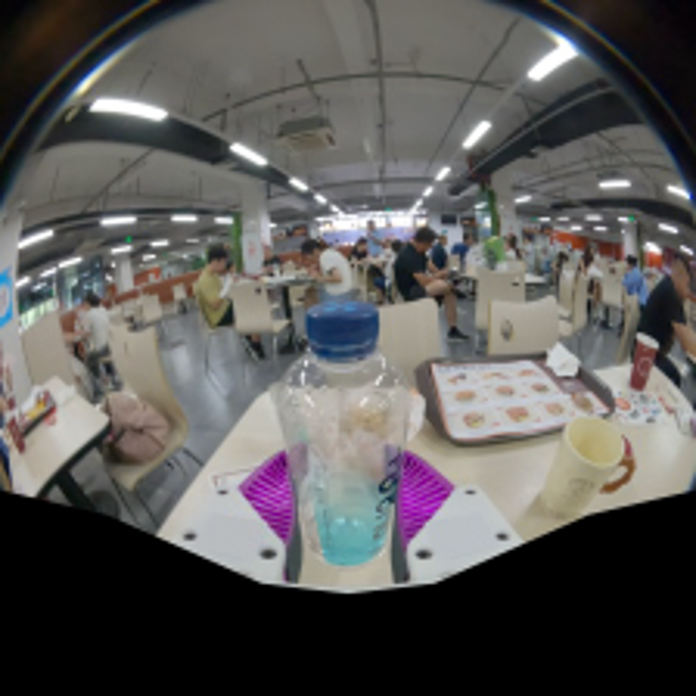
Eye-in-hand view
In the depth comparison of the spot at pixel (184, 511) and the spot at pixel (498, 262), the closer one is the spot at pixel (184, 511).
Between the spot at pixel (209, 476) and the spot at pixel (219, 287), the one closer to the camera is the spot at pixel (209, 476).
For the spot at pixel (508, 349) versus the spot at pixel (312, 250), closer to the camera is the spot at pixel (508, 349).
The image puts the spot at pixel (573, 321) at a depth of 4.8 feet.
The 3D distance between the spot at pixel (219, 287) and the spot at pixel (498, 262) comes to 8.7 feet.
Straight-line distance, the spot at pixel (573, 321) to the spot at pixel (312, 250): 8.1 feet.
